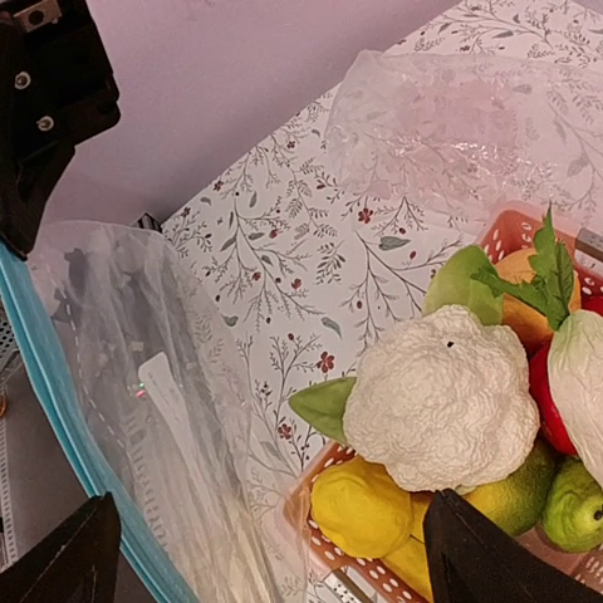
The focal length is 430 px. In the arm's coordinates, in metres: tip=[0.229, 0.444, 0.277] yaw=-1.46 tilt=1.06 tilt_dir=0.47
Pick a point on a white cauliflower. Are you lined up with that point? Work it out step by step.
White cauliflower: at (441, 411)
Going straight down, the gripper lands at: (449, 504)
Error right in the image ≈ 0.023 m
Error up in the image ≈ 0.047 m
Image right, in the arm's axes = (cos(yaw), sin(yaw)) = (cos(-1.46), sin(-1.46)) = (0.111, -0.994)
Image up, in the arm's axes = (-sin(yaw), cos(yaw)) = (0.994, 0.111)
Move = error right · image right + error up · image up = 0.023 · (0.111, -0.994) + 0.047 · (0.994, 0.111) = (0.049, -0.018) m
Target = tip + move = (0.229, 0.444) + (0.049, -0.018) = (0.278, 0.426) m
Distance to move = √(0.049² + (-0.018)²) = 0.052 m
Lined up (within 0.02 m)? 0.052 ≥ 0.02, so no
